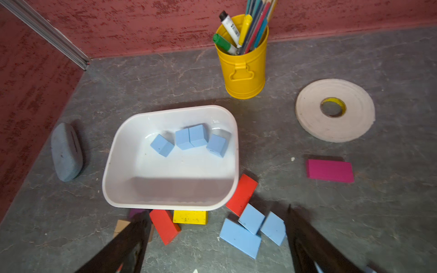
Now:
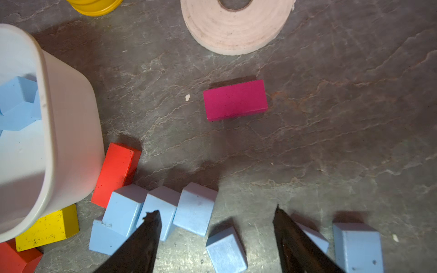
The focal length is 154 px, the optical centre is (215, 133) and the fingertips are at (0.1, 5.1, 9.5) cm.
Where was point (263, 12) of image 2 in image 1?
[351, 122]
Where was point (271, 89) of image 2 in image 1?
[354, 169]
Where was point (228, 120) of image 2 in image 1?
[321, 181]
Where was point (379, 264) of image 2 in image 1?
out of view
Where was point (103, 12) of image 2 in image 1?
[245, 98]
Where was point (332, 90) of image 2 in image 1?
[402, 182]
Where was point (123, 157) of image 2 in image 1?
[251, 184]
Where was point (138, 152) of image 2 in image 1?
[257, 184]
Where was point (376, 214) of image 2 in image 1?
out of view
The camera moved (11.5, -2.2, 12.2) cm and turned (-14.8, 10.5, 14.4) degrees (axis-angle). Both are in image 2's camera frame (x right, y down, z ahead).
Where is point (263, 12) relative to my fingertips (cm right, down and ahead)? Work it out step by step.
Match in image 1: (351, 122)
Lens distortion: small, but non-square pixels can throw off triangulation
Depth by eye: about 16.0 cm
Right of the camera: about 5.0 cm
Down from the camera: about -11.8 cm
Offset = (right, down, depth) - fingertips = (5.0, -11.8, 16.0) - (0.1, 5.1, 9.5) = (4.9, -16.9, 6.5) cm
Between the fingers? no
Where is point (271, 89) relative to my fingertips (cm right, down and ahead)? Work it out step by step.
Match in image 1: (354, 169)
Lens distortion: small
Corrected for the turn = (354, 169) rotated by (14.8, -10.5, -14.4) degrees = (309, 99)
Disparity in x = 309 - 271 = 38 px
Pixels from centre = 309 - 215 = 94 px
Depth = (focal length * move right - pixels from centre * move ahead) / disparity = (154 * 11.5 - 94 * 12.2) / 38 = (1771 - 1146.8) / 38 = 624.2 / 38 = 16.4 cm
Right of the camera: about 5.9 cm
Down from the camera: about -4.4 cm
Offset = (right, down, depth) - fingertips = (5.9, -4.4, 16.4) - (0.1, 5.1, 9.5) = (5.8, -9.5, 6.9) cm
Between the fingers? no
